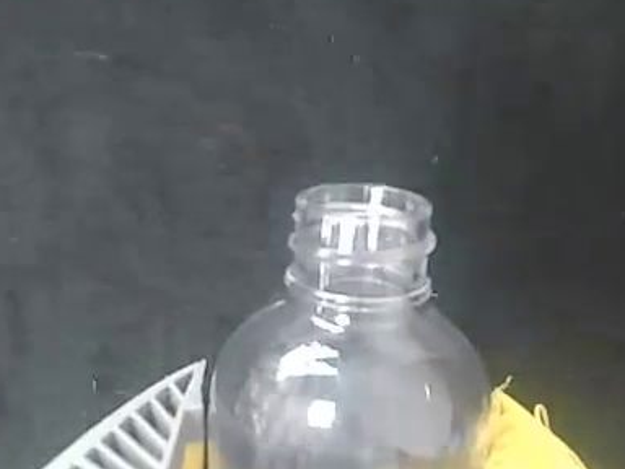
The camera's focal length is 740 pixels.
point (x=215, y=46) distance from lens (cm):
16.9
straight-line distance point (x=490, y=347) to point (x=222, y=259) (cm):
6.7
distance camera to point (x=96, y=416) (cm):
19.1
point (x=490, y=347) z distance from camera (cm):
17.4
